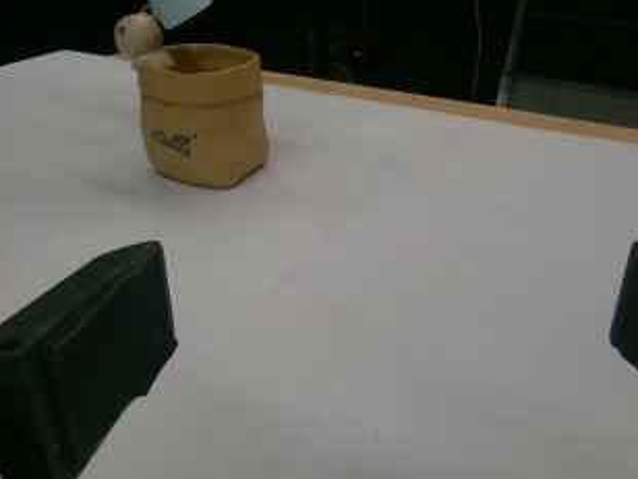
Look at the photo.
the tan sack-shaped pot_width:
77 mm
